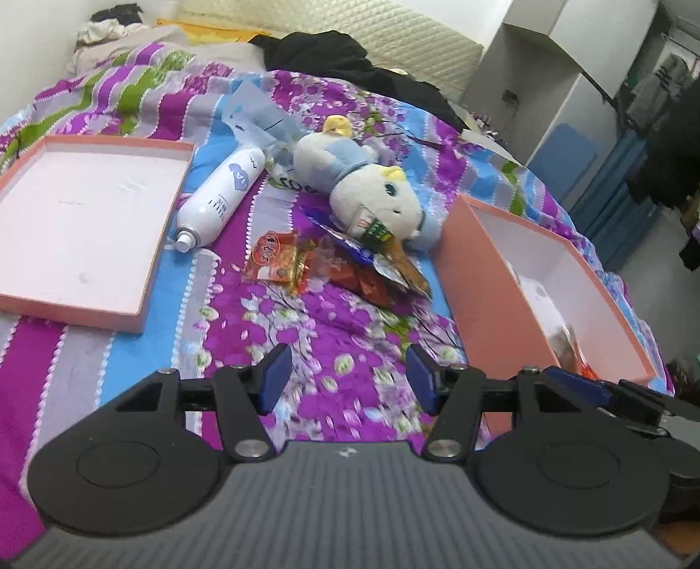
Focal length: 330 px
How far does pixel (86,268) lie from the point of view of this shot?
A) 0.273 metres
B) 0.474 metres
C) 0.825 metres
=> A) 0.273 metres
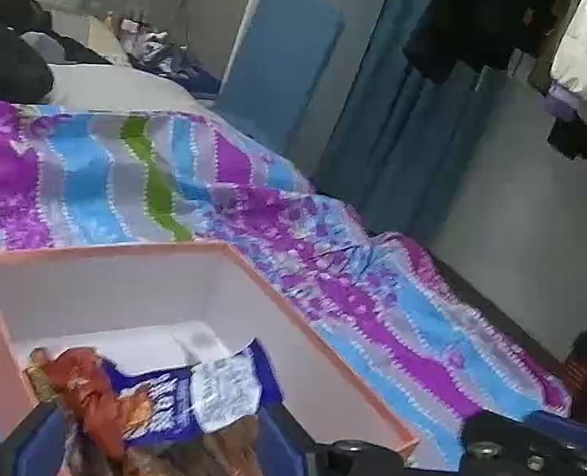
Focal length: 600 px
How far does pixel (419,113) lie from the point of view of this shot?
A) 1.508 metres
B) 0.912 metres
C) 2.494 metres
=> C) 2.494 metres
